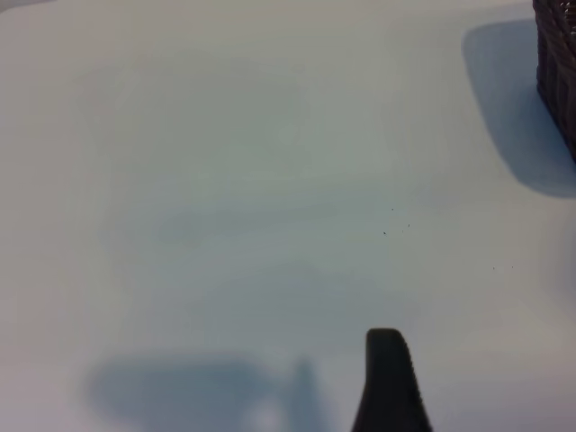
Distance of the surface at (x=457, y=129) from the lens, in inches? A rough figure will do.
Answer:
roughly 13 in
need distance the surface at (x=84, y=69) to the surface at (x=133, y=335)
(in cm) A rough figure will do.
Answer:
roughly 23 cm
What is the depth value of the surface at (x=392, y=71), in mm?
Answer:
roughly 363 mm
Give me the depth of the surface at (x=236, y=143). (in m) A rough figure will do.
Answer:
roughly 0.33 m
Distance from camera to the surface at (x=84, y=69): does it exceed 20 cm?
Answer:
yes
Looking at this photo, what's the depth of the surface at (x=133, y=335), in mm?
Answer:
roughly 265 mm
